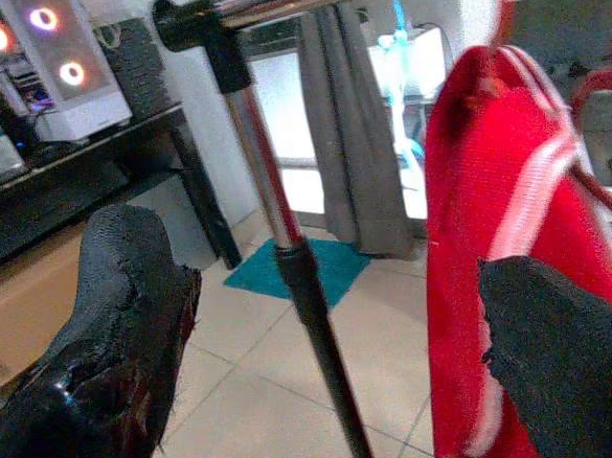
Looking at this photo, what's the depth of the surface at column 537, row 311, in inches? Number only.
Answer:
3.2
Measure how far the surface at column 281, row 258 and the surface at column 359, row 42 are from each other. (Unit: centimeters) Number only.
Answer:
91.2
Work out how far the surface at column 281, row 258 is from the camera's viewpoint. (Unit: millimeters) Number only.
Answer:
351
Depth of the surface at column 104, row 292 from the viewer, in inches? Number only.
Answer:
2.8
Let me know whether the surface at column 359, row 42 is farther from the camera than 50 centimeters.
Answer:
Yes
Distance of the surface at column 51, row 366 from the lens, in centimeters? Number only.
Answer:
5.9
